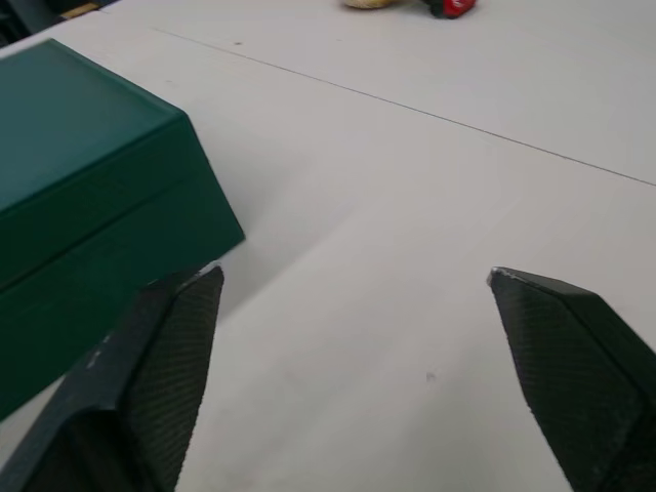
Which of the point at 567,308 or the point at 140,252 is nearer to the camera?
the point at 567,308

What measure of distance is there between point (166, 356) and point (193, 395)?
0.02 meters

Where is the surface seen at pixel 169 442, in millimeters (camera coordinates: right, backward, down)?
(-26, -65, 33)

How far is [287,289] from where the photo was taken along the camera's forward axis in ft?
0.63

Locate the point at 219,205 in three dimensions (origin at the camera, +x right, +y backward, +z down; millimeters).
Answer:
(-55, -202, -19)

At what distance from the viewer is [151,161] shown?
0.543 ft

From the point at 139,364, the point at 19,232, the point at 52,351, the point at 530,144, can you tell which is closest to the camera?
the point at 139,364

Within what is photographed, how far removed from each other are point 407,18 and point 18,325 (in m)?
0.40

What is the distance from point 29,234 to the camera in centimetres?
14.8

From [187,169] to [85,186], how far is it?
0.136 ft

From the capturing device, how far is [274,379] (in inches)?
6.26

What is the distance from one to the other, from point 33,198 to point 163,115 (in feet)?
0.19

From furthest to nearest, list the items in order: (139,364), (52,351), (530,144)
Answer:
1. (530,144)
2. (52,351)
3. (139,364)

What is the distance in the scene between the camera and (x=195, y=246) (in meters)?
0.20

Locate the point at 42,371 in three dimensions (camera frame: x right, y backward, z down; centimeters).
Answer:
(-13.0, -18.0, 5.9)

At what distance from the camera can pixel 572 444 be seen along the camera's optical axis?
70 millimetres

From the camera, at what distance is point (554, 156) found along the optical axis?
0.22 m

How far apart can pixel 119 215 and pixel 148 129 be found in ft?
0.12

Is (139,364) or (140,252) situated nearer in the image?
(139,364)

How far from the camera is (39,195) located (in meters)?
0.14

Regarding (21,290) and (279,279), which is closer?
(21,290)

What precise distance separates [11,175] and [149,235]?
0.06 m

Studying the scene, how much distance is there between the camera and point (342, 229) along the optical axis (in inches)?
8.40
